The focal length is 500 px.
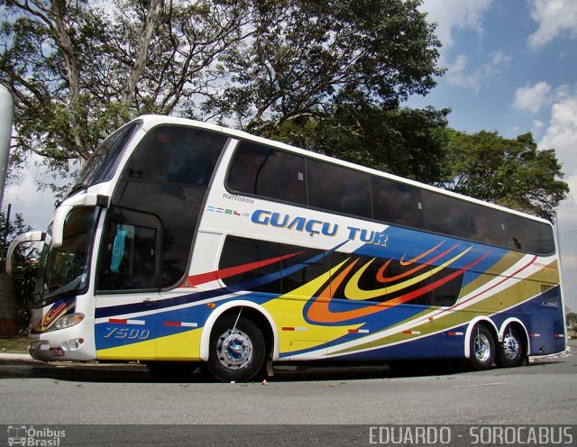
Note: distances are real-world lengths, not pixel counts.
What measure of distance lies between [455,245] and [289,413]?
737cm

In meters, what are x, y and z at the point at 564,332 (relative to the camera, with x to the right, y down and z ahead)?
(7.56, 2.97, 13.77)

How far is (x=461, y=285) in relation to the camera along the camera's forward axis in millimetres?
11211

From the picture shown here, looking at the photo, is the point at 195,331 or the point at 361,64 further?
the point at 361,64

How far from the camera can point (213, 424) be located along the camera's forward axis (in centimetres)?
433

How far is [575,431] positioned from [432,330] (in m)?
5.90

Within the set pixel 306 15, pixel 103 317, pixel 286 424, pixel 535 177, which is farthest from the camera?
pixel 535 177

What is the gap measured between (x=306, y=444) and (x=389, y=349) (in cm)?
602

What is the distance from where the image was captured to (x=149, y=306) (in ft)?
22.1

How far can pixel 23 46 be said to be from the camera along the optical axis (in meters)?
16.8

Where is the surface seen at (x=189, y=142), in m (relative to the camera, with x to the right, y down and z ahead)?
(-1.48, -1.21, 7.55)

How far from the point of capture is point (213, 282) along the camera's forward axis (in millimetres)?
7316

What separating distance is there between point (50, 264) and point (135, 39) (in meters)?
13.5

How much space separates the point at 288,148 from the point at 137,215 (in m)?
3.05

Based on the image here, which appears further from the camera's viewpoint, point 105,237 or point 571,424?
point 105,237

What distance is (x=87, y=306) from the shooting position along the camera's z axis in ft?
20.7

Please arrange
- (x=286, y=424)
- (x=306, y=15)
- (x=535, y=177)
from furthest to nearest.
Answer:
(x=535, y=177) → (x=306, y=15) → (x=286, y=424)

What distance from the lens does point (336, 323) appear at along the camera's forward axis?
28.7 ft

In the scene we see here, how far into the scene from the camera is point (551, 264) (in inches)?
545

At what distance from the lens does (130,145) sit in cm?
705

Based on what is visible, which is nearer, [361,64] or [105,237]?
[105,237]

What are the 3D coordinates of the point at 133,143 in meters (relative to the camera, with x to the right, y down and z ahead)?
(-2.17, -1.12, 7.05)

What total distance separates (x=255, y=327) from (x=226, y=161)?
2.59 meters
